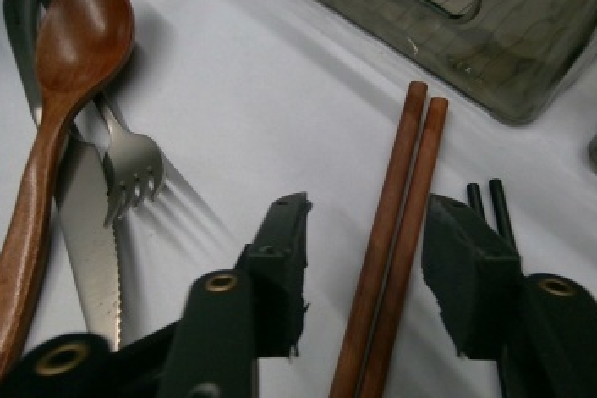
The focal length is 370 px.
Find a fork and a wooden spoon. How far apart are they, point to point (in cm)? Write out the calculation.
Fork: at (134, 160), depth ≈ 14.7 cm
Wooden spoon: at (83, 44), depth ≈ 15.4 cm
Offset in the image plane ≈ 5.6 cm
Depth offset = 15.4 − 14.7 = 0.7 cm
Straight-line distance = √(offset in the image plane² + depth offset²) = √(5.6² + 0.7²) = 5.6 cm
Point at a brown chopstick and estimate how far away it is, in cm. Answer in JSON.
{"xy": [349, 368], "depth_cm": 10.8}
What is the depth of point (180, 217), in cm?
13.8
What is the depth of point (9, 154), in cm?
15.9
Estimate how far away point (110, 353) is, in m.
0.057
